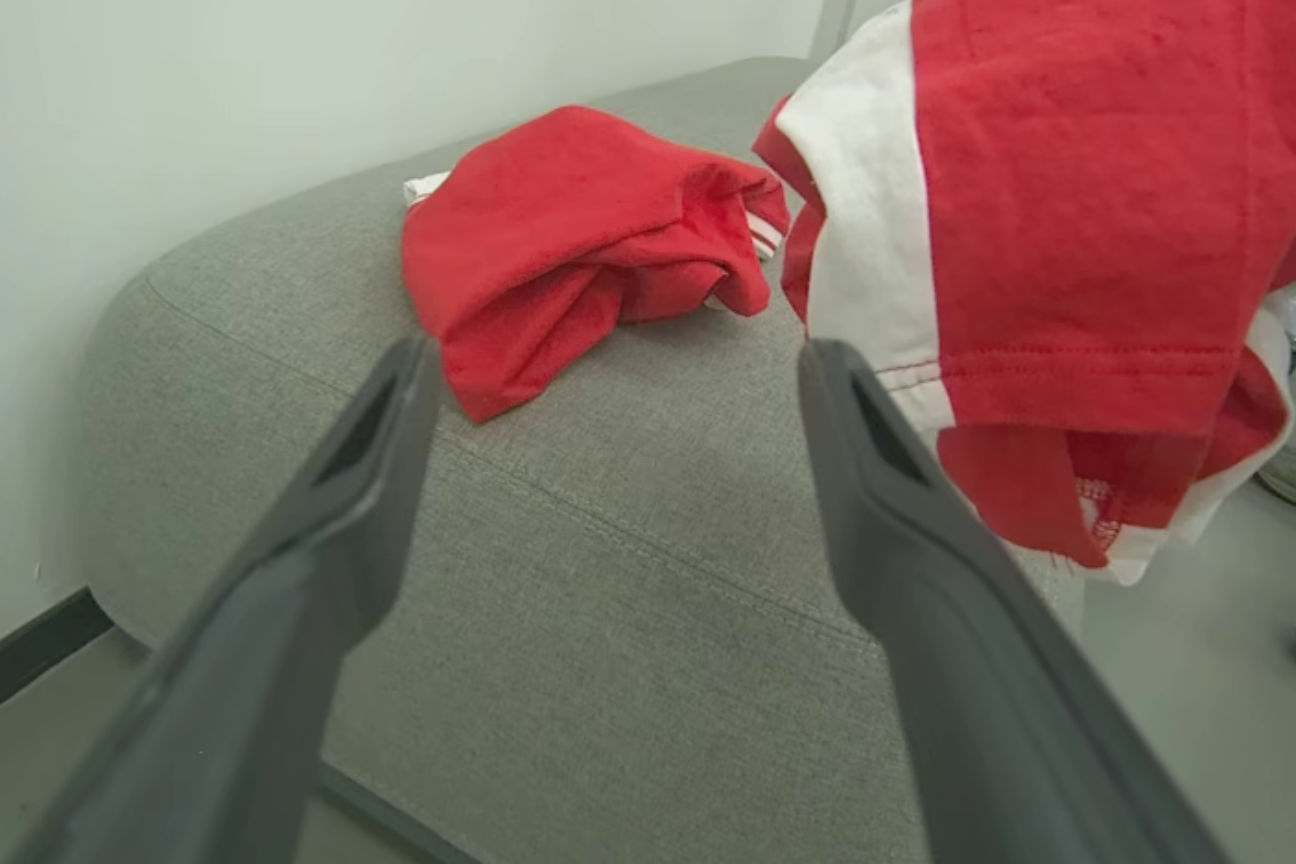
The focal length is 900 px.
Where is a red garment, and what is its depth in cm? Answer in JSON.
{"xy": [594, 223], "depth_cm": 43.3}
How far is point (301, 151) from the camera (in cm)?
67.6
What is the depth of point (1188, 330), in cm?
20.2
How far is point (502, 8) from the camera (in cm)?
82.9
